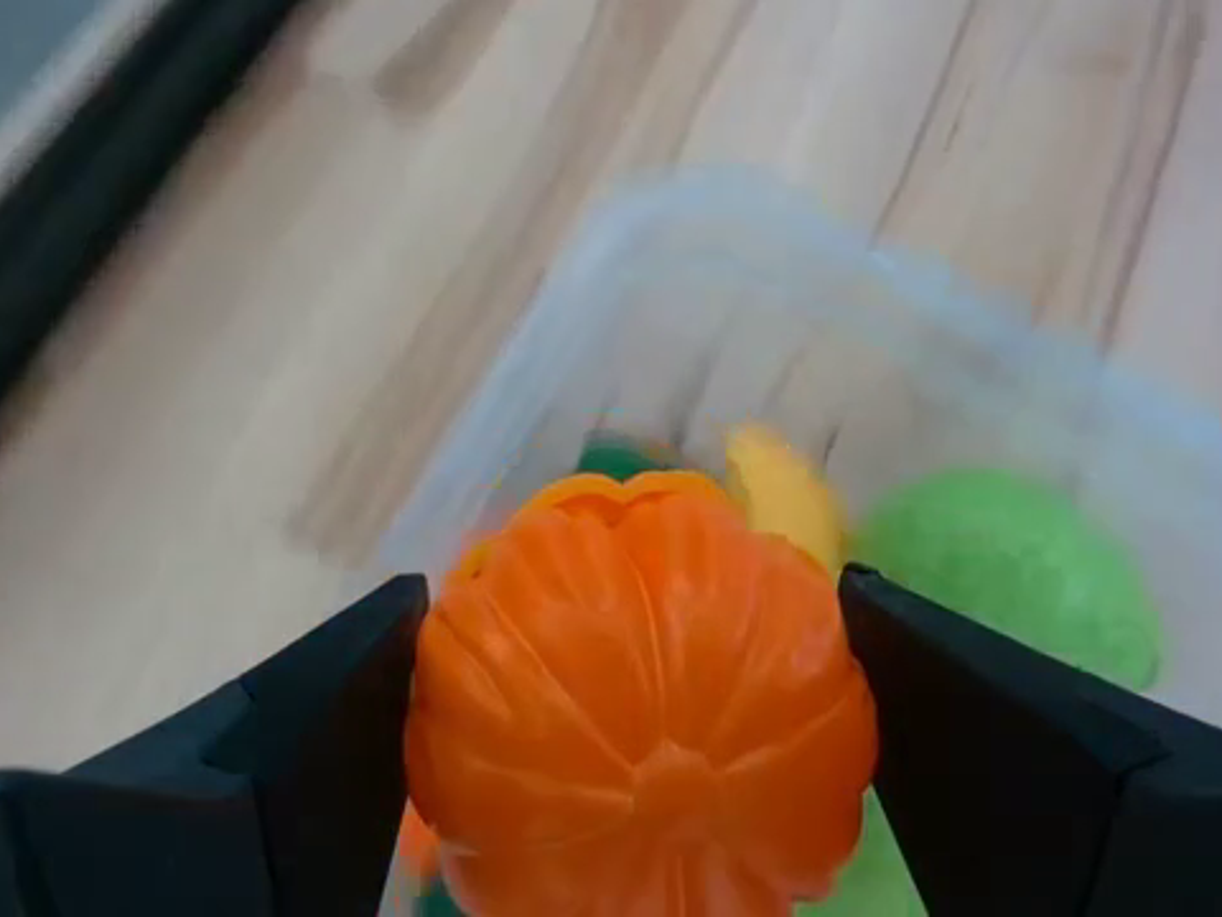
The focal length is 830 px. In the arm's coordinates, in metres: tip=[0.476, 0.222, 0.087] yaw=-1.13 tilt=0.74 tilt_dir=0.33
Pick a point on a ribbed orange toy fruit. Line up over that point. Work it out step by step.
Ribbed orange toy fruit: at (647, 701)
Where the gripper would land: (626, 610)
Error right in the picture ≈ -0.004 m
Error up in the picture ≈ -0.015 m
Picture right, in the arm's axes = (cos(yaw), sin(yaw)) = (cos(-1.13), sin(-1.13)) = (0.427, -0.904)
Picture up, in the arm's axes = (-sin(yaw), cos(yaw)) = (0.904, 0.427)
Move = error right * picture right + error up * picture up = -0.004 * (0.427, -0.904) + (-0.015) * (0.904, 0.427) = (-0.015, -0.003) m
Target = tip + move = (0.476, 0.222) + (-0.015, -0.003) = (0.461, 0.219) m
Distance to move = sqrt((-0.015)^2 + (-0.003)^2) = 0.015 m
Lined up already (within 0.02 m)? 0.015 < 0.02, so yes
